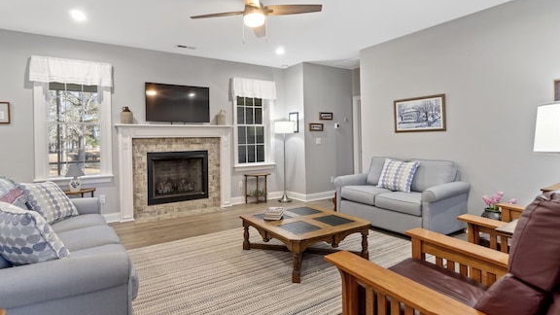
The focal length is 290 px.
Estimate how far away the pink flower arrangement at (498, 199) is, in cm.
318.4
